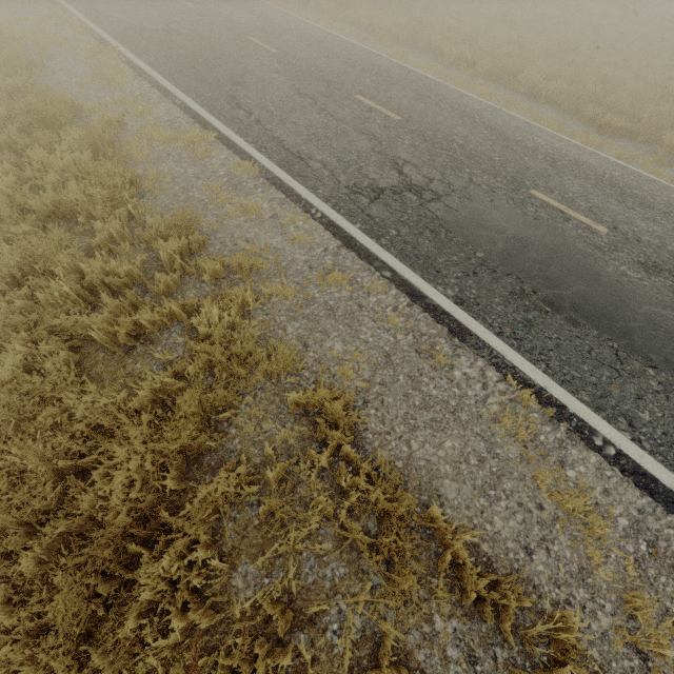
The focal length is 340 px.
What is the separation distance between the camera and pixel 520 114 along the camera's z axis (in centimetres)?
966

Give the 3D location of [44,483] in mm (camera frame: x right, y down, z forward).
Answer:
(-2536, 1275, 2924)

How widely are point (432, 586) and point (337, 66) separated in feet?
39.2

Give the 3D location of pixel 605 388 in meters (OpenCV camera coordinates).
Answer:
(3.17, 0.60, 3.99)

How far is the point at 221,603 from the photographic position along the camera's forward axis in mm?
2717

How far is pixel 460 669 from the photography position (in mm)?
2539

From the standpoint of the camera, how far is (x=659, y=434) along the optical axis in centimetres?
370

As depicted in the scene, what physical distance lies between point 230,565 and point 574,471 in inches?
137

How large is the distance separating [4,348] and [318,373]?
11.5 ft

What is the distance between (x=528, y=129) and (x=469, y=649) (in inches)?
410

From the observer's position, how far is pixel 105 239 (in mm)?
4695

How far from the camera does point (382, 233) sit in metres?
5.35

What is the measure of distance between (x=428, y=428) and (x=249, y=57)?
35.9 ft

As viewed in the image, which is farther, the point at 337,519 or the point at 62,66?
the point at 62,66

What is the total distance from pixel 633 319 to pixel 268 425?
507 cm

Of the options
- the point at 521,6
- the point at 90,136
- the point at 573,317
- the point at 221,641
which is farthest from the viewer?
the point at 521,6

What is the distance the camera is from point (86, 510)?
292 cm

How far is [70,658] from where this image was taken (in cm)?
222

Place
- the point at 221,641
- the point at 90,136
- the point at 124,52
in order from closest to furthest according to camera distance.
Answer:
the point at 221,641, the point at 90,136, the point at 124,52

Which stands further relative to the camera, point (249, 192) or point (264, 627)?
point (249, 192)

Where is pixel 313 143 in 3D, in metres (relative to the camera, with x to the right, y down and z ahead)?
(-0.48, -3.90, 6.80)

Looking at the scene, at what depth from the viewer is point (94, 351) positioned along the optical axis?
3.92 meters

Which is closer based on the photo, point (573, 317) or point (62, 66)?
point (573, 317)
